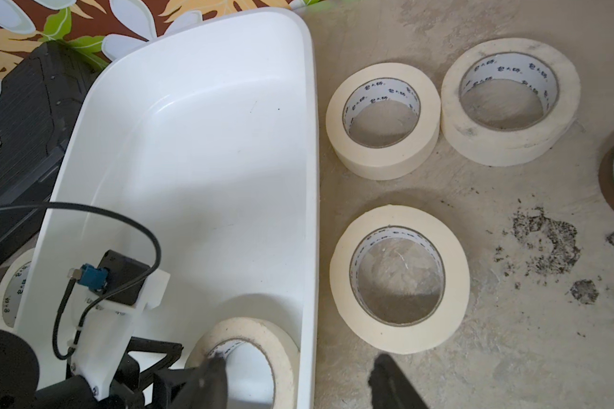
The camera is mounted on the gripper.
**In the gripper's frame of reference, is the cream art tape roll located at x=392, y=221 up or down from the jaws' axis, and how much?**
Down 6.6 centimeters.

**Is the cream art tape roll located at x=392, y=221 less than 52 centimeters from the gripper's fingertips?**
Yes.

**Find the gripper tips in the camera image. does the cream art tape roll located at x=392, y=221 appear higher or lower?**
Higher.

